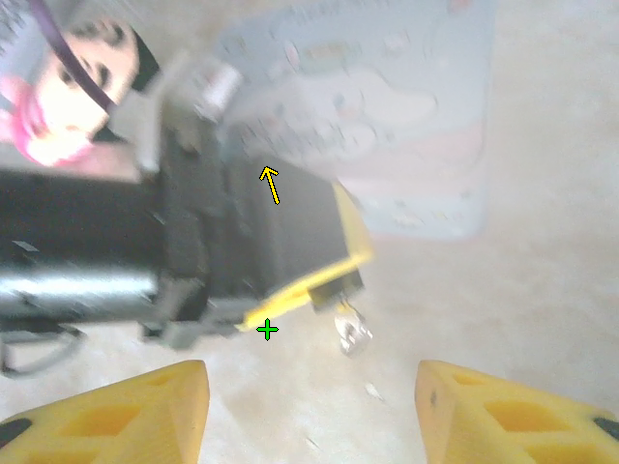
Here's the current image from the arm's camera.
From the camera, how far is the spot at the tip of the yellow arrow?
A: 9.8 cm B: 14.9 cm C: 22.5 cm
B
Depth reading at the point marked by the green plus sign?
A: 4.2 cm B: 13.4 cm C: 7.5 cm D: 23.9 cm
D
